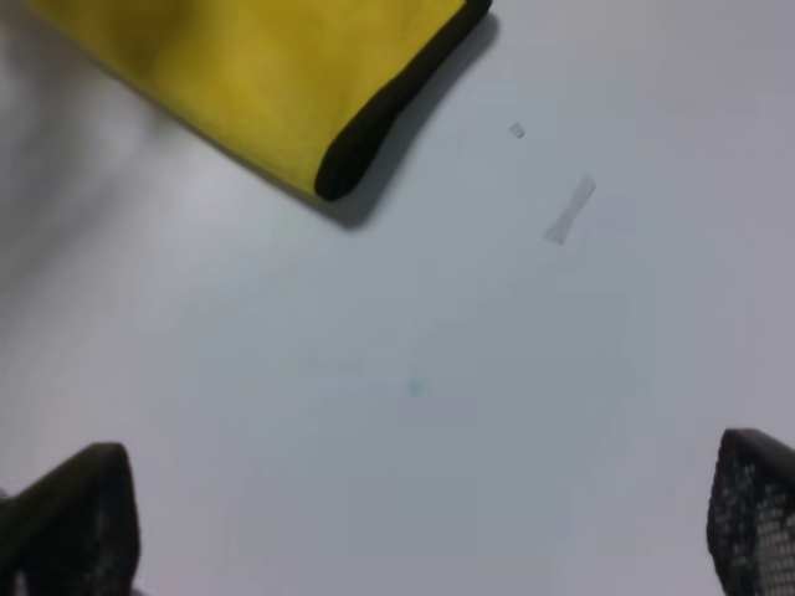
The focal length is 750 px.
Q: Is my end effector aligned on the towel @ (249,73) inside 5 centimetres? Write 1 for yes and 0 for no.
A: 0
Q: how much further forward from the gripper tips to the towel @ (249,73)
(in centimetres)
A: 30.9 centimetres more.
